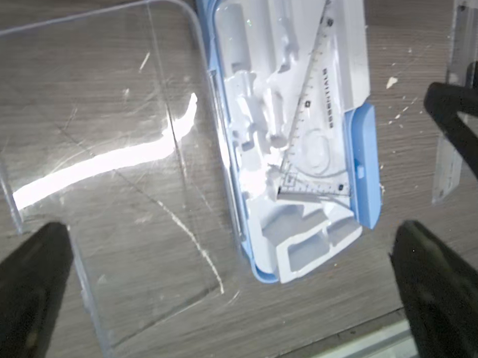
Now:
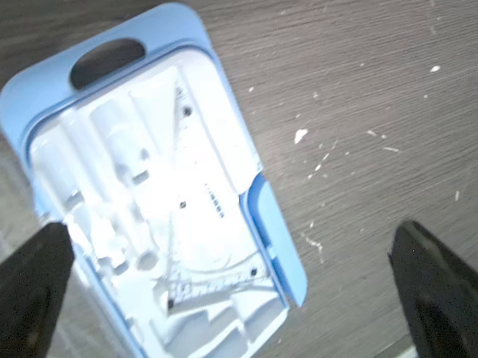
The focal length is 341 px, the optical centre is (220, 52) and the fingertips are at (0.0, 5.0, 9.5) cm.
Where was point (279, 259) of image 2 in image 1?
[365, 180]
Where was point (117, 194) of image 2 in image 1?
[267, 74]
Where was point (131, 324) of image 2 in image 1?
[246, 197]
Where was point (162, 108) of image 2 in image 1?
[313, 12]
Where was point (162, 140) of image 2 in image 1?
[306, 41]
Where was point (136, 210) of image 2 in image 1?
[277, 94]
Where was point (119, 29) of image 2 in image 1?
out of view
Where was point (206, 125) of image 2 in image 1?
[339, 39]
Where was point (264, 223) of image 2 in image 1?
[362, 144]
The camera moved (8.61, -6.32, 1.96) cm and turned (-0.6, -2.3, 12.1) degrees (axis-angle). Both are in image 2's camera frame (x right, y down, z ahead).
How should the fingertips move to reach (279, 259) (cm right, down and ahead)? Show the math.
In image 1: (365, 180)
Lens distortion: small
With the camera's turn undone = (365, 180) rotated by (0.6, 2.3, -12.1) degrees = (405, 143)
Shift in x = 405 − 279 = 126 px
Pixels from centre = 405 − 220 = 185 px
Depth = (focal length × move right − pixels from centre × move ahead) ÷ shift = (341 × 8.61 − 185 × 1.96) ÷ 126 = (2936.01 − 362.6) ÷ 126 = 2573.41 ÷ 126 = 20.4 cm
Right of the camera ≈ 3.5 cm
Down from the camera ≈ 11.6 cm
From the fingertips = (right, down, depth) − fingertips = (3.5, 11.6, 20.4) − (0.0, 5.0, 9.5) = (3.5, 6.6, 10.9) cm
Would the fingertips close on that exact spot? no
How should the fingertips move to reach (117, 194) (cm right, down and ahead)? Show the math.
In image 1: (267, 74)
Lens distortion: small
With the camera's turn undone = (267, 74) rotated by (0.6, 2.3, -12.1) degrees = (284, 59)
Shift in x = 284 − 117 = 167 px
Pixels from centre = 284 − 220 = 64 px
Depth = (focal length × move right − pixels from centre × move ahead) ÷ shift = (341 × 8.61 − 64 × 1.96) ÷ 167 = (2936.01 − 125.44) ÷ 167 = 2810.57 ÷ 167 = 16.8 cm
Right of the camera ≈ -5.1 cm
Down from the camera ≈ 6.6 cm
From the fingertips = (right, down, depth) − fingertips = (-5.1, 6.6, 16.8) − (0.0, 5.0, 9.5) = (-5.1, 1.6, 7.3) cm
Would the fingertips close on that exact spot? no
